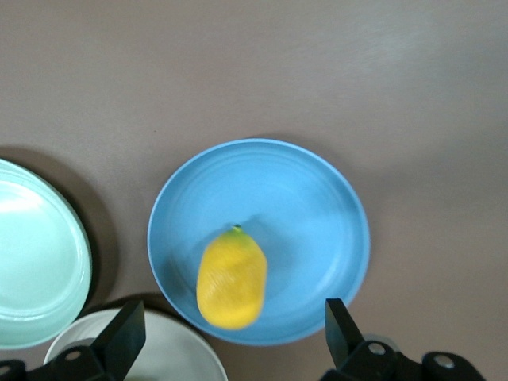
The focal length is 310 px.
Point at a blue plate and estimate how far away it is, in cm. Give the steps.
Location: (317, 214)
Edge pixels: (147, 242), (369, 242)
Size in the image = 369 − 147 = 222 px
Actual size ≈ 19.8 cm
Distance = focal length × actual size / size in the image = 310 × 19.8 / 222 = 27.6 cm
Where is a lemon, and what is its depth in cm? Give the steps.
Location: (231, 277)
Edge pixels: (226, 329), (237, 225)
Size in the image = √((237 − 226)² + (329 − 225)²) = 105 px
Actual size ≈ 8.6 cm
Distance = focal length × actual size / size in the image = 310 × 8.6 / 105 = 25.4 cm
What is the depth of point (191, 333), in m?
0.307
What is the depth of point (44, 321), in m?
0.313
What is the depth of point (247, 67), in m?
0.266
